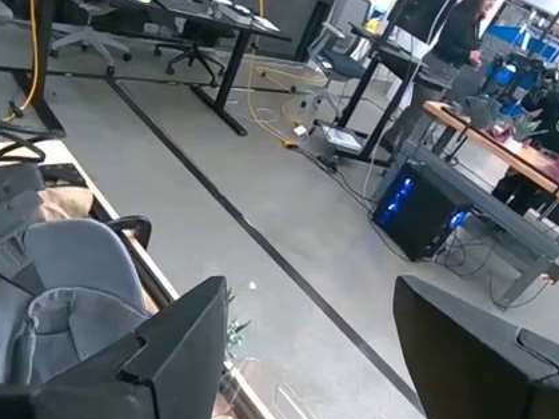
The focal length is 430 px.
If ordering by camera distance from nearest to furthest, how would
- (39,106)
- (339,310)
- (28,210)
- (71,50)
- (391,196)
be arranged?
(28,210) → (339,310) → (39,106) → (391,196) → (71,50)

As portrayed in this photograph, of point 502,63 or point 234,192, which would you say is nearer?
point 234,192

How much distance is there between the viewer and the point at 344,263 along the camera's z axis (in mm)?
2548

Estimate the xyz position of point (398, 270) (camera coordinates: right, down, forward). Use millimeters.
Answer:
(751, 384, 2726)

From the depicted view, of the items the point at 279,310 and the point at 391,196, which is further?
the point at 391,196

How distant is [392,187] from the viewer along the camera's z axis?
3024 mm

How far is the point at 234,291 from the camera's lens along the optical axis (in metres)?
2.00

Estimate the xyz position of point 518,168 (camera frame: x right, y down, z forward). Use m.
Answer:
(1.399, -0.238, 2.527)

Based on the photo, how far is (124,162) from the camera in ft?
8.23

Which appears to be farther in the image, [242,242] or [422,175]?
[422,175]

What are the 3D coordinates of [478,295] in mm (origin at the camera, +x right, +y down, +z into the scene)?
(1296, 562, 2800)

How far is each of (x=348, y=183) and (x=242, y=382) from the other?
9.834 feet

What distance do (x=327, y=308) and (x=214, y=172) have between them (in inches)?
46.56

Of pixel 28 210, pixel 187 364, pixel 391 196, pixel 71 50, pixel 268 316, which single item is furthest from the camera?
pixel 71 50

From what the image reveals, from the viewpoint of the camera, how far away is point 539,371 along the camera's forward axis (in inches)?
2.41

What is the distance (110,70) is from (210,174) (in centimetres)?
138.9

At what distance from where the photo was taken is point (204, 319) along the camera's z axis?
79 millimetres

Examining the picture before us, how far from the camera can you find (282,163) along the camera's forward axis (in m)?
3.33

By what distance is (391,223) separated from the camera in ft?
9.91

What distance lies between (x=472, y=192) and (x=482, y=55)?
4.070 ft

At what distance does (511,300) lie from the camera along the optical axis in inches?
108.52

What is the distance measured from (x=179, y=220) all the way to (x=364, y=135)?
2.45 meters

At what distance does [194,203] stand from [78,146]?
74.3 cm
